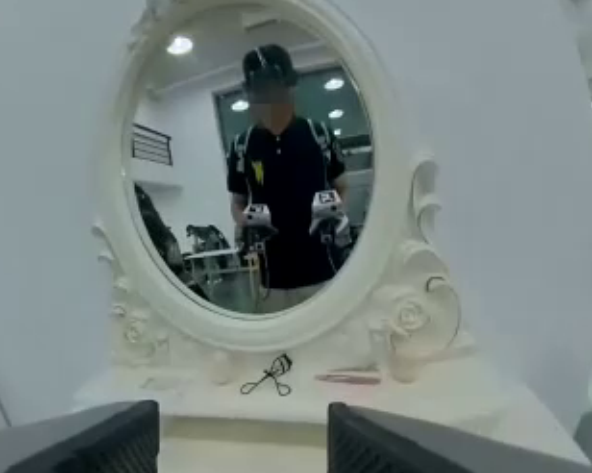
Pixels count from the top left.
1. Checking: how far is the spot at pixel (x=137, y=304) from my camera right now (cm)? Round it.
I'd estimate 52 centimetres.
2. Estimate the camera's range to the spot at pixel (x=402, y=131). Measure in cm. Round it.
Close to 42 centimetres.
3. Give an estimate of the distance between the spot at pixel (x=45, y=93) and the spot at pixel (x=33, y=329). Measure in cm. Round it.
roughly 69 centimetres
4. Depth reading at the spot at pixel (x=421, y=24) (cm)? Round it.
About 43 centimetres from the camera.
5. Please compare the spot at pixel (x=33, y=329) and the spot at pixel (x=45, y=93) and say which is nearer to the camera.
It looks like the spot at pixel (x=45, y=93) is nearer.
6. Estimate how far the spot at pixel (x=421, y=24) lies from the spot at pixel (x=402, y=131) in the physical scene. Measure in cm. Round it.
21 centimetres
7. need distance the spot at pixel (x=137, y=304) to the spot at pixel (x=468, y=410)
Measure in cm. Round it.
Roughly 59 centimetres.
